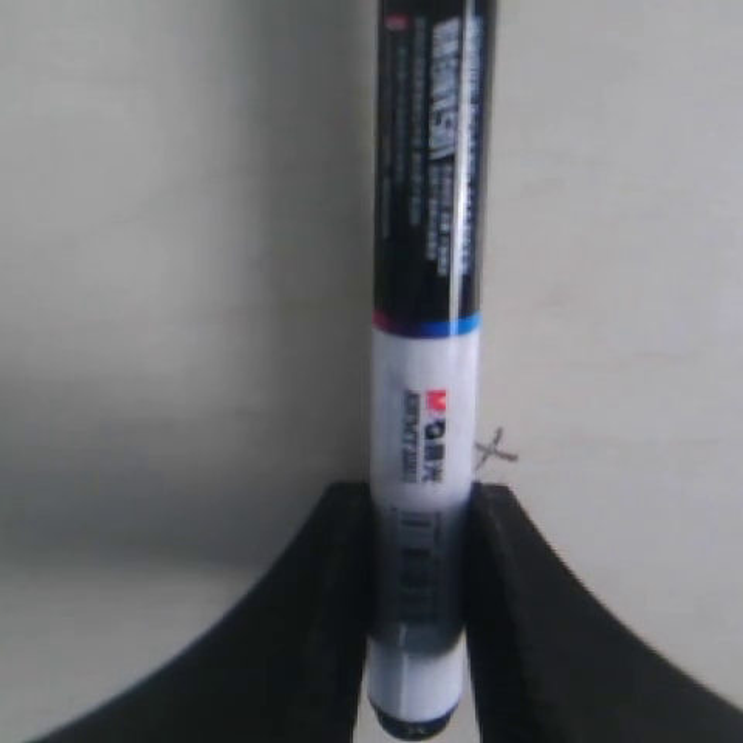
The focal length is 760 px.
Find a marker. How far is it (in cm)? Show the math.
Pixel: (424, 356)
Opposite edges: (371, 368), (476, 371)
Apparent size = √((476 - 371)² + (371 - 368)²) = 105 px
Real size ≈ 1.4 cm
Depth = focal length × real size / apparent size = 760 × 1.4 / 105 = 10.1 cm
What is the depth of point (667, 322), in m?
0.123
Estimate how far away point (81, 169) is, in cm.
10.8
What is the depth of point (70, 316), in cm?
11.4
